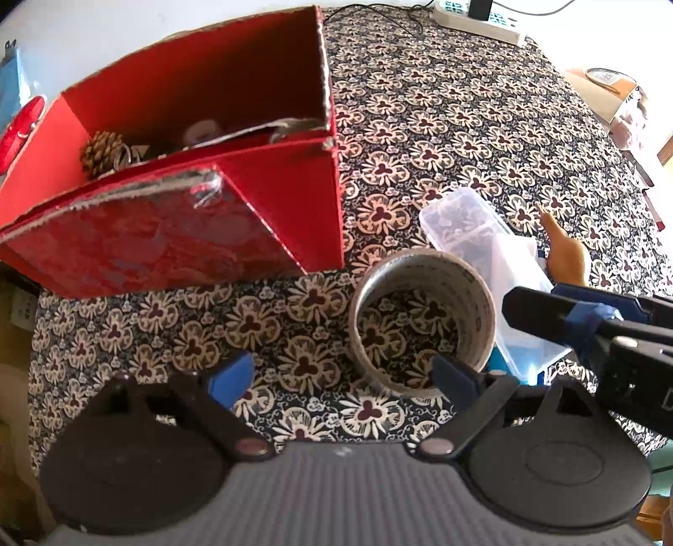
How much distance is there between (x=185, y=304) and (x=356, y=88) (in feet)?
1.004

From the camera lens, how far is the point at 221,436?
0.061 m

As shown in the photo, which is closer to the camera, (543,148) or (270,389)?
(270,389)

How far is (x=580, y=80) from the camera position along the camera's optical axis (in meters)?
0.426

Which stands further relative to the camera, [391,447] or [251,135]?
[251,135]

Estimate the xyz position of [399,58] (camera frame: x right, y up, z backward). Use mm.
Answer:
(74, 314, -360)

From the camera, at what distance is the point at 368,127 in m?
0.301

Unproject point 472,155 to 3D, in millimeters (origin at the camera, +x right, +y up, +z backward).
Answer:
(128, 127, -285)

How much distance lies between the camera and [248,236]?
17.9 cm

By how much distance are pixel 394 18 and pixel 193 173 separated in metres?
0.553

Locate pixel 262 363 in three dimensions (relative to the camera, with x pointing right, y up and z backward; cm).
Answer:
(-6.1, -6.0, -21.3)

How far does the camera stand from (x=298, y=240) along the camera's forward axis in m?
0.196

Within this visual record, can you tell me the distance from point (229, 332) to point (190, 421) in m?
0.158

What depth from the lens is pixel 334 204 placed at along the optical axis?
16.9 centimetres

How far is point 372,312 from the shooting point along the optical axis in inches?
8.92

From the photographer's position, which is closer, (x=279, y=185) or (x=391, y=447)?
(x=391, y=447)

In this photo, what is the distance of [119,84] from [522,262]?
1.340 feet

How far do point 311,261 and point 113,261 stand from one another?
14.3 centimetres

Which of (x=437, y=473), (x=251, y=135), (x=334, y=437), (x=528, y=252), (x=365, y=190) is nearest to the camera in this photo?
(x=437, y=473)

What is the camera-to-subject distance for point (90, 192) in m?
0.113

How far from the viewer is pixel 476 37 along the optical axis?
401mm

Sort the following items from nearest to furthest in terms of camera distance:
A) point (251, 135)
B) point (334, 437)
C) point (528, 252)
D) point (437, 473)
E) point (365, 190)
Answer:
1. point (437, 473)
2. point (251, 135)
3. point (334, 437)
4. point (528, 252)
5. point (365, 190)

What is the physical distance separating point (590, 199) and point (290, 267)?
1.072 feet
